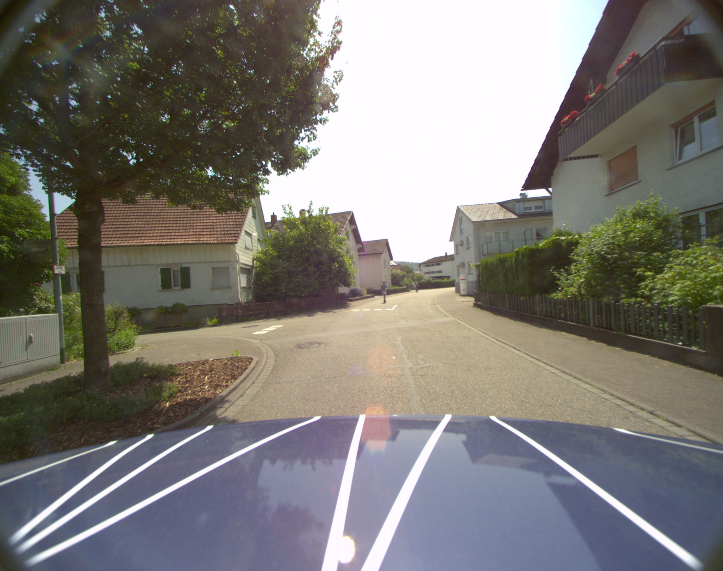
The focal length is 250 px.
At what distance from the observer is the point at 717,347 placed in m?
3.51

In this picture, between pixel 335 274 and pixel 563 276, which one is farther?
pixel 335 274

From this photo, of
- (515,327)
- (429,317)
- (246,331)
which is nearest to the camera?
(515,327)

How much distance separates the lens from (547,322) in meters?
7.59

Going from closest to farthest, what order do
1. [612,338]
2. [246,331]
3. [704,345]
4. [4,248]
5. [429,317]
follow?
[704,345] → [612,338] → [4,248] → [246,331] → [429,317]

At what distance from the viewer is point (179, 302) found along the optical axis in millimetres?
15592

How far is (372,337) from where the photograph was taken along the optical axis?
27.2 ft

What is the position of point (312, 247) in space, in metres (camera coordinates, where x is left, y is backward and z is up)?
(3.90, -19.78, 3.21)

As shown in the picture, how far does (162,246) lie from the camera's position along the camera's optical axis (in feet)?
48.4

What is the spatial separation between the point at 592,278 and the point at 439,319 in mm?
6602

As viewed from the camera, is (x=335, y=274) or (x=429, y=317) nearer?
(x=429, y=317)

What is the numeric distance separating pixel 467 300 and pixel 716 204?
15.0 meters

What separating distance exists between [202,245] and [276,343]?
10.6 meters

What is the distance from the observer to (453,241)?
3351 cm

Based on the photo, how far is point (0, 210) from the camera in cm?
582

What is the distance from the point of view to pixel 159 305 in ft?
50.6

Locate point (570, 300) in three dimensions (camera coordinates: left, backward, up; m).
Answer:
(-5.31, -6.51, -0.31)

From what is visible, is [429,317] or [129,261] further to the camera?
[129,261]

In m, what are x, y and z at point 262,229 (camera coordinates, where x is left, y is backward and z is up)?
(8.83, -22.23, 5.19)

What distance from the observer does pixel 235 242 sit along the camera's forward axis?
15.4 meters

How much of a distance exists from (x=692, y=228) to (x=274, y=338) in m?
13.5

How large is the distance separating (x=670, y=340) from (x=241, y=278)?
18.3 meters

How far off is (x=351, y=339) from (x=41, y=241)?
8300 mm
